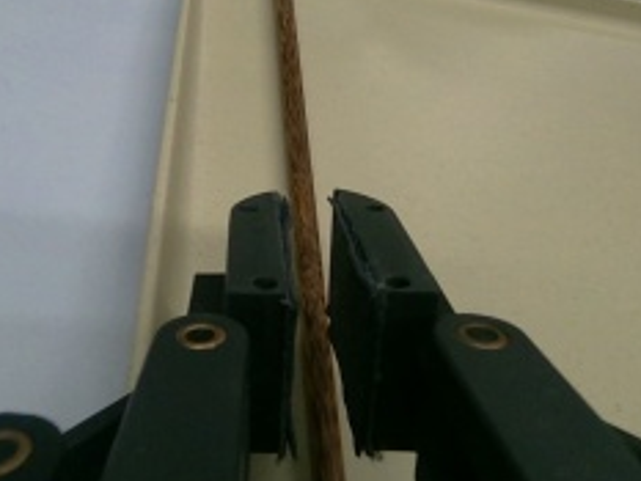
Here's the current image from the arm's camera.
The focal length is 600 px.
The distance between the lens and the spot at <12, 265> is 0.12m.
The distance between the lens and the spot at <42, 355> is 0.11m.
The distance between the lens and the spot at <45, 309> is 0.11m.
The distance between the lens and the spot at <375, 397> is 0.08m.
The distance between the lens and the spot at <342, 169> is 0.17m.
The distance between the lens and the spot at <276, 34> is 0.20m.
